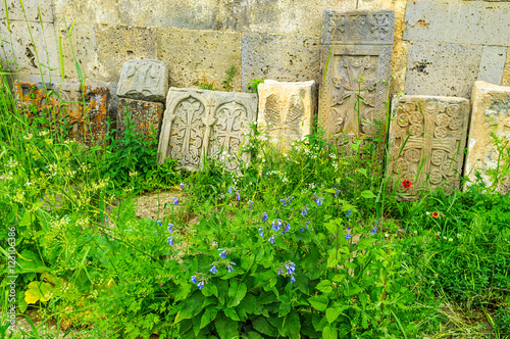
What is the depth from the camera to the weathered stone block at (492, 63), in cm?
347.3
